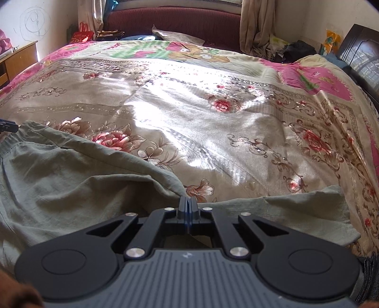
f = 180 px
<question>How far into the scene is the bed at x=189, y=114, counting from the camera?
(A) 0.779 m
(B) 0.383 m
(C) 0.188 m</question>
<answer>B</answer>
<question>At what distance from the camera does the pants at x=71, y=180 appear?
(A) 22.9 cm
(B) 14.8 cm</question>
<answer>A</answer>
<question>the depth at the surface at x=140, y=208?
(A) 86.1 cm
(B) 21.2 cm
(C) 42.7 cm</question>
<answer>B</answer>
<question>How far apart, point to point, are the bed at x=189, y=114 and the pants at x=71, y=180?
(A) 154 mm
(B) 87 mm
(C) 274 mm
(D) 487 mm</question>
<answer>C</answer>
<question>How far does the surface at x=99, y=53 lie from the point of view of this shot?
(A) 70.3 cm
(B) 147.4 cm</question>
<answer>A</answer>
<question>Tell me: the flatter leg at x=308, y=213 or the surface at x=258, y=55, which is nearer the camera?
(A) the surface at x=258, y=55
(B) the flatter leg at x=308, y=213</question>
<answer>B</answer>
